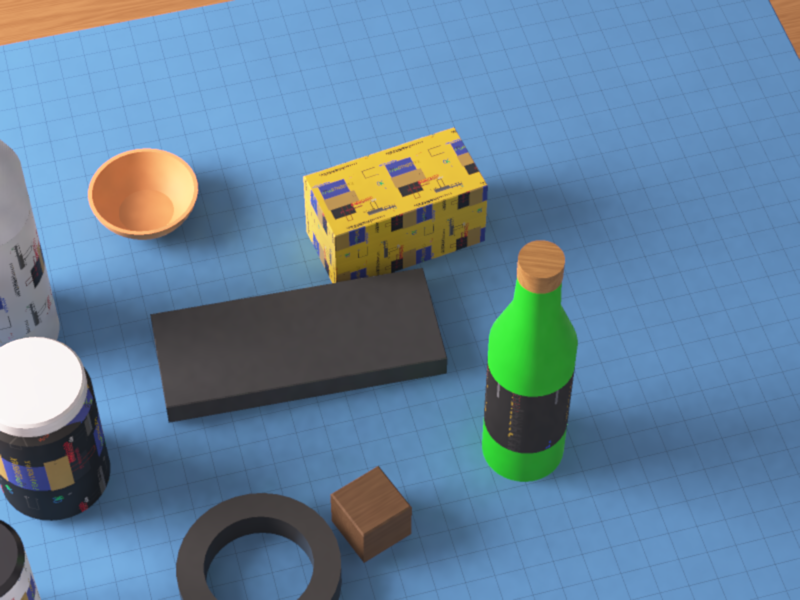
> Where along the depth axis is the box @ 396,207, counting from the camera?
[1] 4.9 ft
[2] 2.7 ft
[1] 4.9 ft
> Is the bowl @ 143,193 farther from the camera than the jar @ 49,431?
[1] Yes
[2] No
[1] Yes
> I'm checking: point 249,328 further than 2 ft from the camera?
[1] No
[2] Yes
[2] Yes
> If I'm looking through this camera, how far away is point 449,190?
[1] 5.0 ft
[2] 7.6 ft
[1] 5.0 ft
> Can you tell how far point 10,304 is from the camera?
[1] 4.7 ft
[2] 7.3 ft
[3] 3.1 ft
[1] 4.7 ft
> How far is point 462,209 from where the picture was taken?
[1] 5.0 ft
[2] 2.5 ft
[1] 5.0 ft
> Distance from the bowl @ 143,193 to the jar @ 49,431?
[1] 2.8 ft
[2] 4.6 ft
[3] 1.0 ft
[4] 1.7 ft
[3] 1.0 ft
> Less than 3 ft from the camera: is that where point 443,305 is?
[1] Yes
[2] No
[2] No
